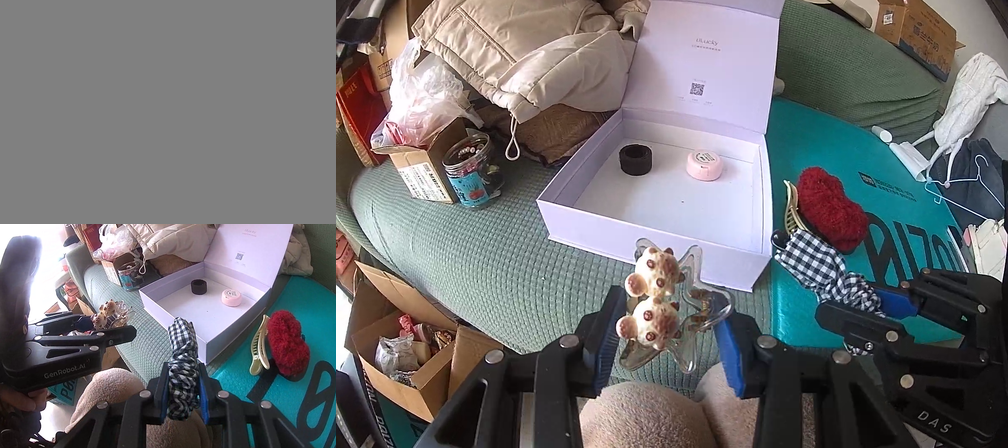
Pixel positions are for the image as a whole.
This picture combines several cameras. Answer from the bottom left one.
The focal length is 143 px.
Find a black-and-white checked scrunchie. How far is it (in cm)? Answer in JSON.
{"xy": [182, 356], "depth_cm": 10.9}
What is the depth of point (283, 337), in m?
0.173
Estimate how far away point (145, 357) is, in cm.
28.5
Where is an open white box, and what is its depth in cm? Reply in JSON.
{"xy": [187, 309], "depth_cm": 33.2}
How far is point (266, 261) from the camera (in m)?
0.272
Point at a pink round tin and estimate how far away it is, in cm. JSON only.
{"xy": [231, 297], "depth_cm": 31.1}
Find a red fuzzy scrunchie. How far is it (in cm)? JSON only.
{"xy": [286, 342], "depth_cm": 16.3}
